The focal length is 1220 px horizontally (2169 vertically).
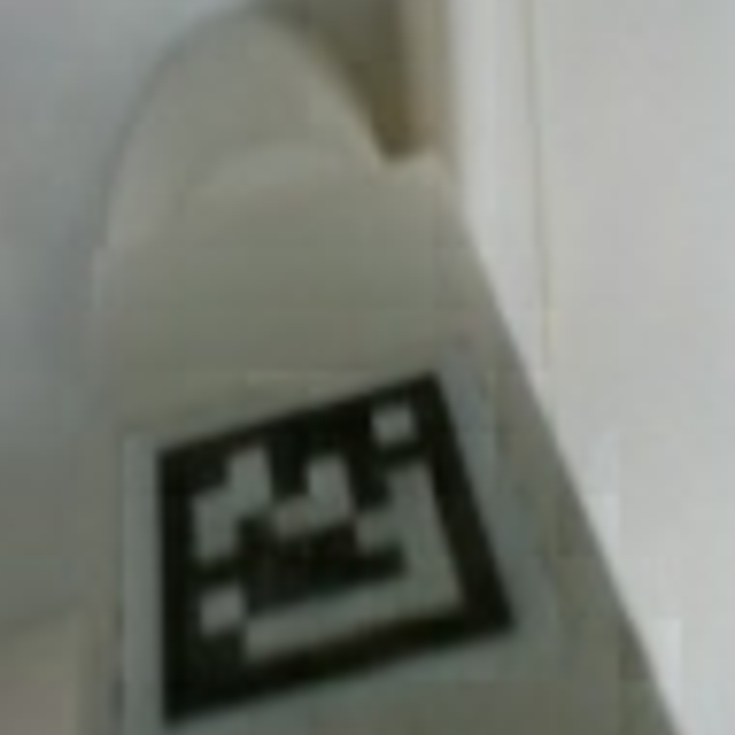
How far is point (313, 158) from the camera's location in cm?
11.7

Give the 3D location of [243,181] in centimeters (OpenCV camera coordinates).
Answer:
(-1.2, -1.0, 11.5)

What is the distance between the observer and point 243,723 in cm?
7.1

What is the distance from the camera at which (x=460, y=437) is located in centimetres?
8.7

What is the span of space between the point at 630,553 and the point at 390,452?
5.2cm

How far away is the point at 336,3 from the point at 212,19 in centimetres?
1.4

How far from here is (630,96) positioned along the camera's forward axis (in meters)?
0.120

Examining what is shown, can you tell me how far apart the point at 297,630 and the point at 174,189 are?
49 mm

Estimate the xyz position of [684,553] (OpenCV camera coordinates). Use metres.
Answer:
(0.033, 0.011, 0.133)

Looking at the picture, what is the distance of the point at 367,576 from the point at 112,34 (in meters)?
0.067

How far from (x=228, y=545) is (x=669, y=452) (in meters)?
0.062

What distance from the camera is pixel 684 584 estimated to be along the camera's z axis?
134 millimetres

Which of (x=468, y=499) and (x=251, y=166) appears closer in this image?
(x=468, y=499)

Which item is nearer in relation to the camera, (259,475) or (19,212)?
(259,475)

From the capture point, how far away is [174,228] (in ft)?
0.370

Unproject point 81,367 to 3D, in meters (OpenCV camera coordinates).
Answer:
(-0.033, 0.000, 0.139)

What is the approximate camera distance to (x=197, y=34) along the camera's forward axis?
13.3cm

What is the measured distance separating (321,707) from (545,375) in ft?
0.191

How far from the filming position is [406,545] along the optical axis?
80mm

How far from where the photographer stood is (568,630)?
2.89 inches

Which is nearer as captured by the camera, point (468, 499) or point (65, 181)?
point (468, 499)
